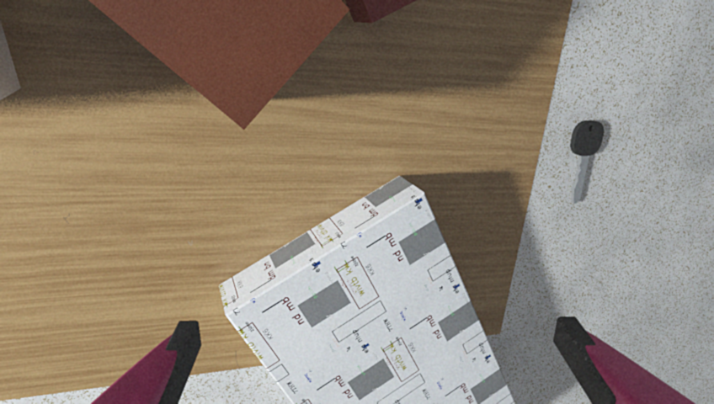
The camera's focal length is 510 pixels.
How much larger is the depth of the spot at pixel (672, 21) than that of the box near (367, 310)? 1.8 inches.
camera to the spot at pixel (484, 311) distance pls 13.3 inches.
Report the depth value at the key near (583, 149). 12.5 inches.
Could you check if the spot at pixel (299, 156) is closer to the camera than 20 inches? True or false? True.
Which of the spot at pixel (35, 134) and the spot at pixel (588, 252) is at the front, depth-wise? The spot at pixel (35, 134).
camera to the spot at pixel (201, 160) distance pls 9.6 inches.
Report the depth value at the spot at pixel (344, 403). 11.1 inches.
